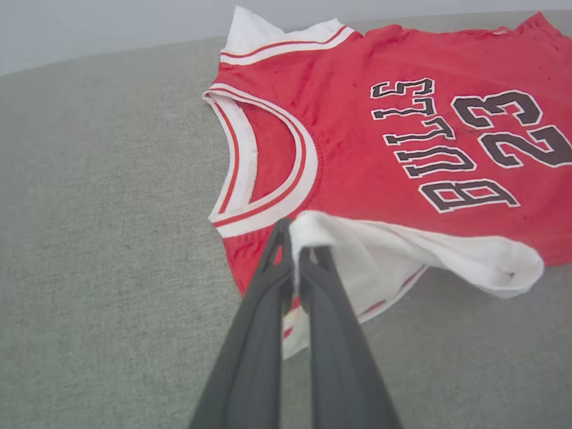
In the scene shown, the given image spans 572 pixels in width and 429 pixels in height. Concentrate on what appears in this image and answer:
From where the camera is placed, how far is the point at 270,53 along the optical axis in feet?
1.027

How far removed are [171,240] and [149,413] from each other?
0.100 meters

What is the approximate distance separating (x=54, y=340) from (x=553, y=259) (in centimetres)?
32.5

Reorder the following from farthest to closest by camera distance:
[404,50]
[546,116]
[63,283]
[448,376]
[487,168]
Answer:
[404,50] > [546,116] > [487,168] > [63,283] > [448,376]

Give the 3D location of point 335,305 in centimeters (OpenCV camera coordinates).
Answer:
(1.2, 2.1, 6.7)

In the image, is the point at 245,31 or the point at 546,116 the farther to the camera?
the point at 245,31

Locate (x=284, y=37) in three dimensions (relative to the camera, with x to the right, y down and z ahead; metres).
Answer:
(-0.002, -0.202, 0.323)

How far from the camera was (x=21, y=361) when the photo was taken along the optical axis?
0.564 feet

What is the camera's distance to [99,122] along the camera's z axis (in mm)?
282

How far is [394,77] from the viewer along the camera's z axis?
290 mm

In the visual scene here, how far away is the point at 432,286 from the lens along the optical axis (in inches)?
7.19

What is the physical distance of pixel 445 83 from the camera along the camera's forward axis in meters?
0.283

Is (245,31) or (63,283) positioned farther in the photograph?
(245,31)

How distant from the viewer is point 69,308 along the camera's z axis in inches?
7.30

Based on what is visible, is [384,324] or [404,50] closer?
[384,324]

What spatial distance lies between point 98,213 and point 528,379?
300 mm

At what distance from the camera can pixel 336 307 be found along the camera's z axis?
0.219ft

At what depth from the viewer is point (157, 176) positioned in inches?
9.30

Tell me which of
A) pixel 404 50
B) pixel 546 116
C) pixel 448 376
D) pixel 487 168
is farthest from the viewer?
pixel 404 50

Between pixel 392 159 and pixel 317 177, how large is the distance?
0.065 metres

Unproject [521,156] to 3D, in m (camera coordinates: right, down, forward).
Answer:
(0.201, -0.049, 0.228)

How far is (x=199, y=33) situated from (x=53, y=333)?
57.2 centimetres
